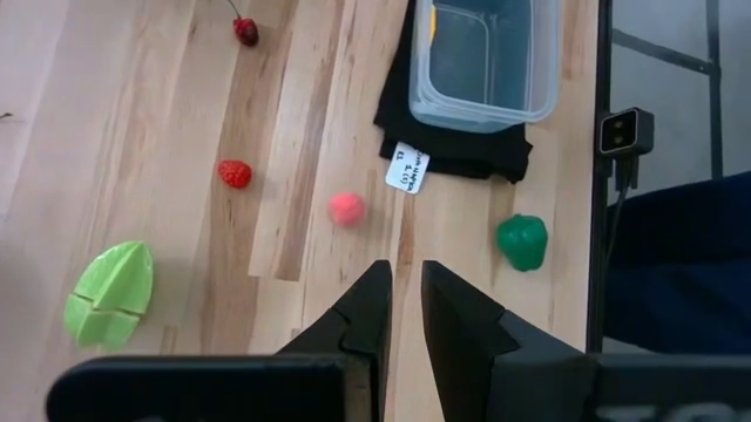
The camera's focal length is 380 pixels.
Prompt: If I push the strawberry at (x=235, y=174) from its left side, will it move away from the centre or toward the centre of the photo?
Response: toward the centre

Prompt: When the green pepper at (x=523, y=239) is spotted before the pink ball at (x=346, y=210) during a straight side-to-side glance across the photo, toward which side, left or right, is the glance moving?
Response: left

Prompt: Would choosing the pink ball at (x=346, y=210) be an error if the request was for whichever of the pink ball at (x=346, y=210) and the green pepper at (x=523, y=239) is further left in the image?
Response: no

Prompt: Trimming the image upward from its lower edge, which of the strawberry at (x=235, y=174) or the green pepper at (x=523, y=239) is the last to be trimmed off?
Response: the strawberry

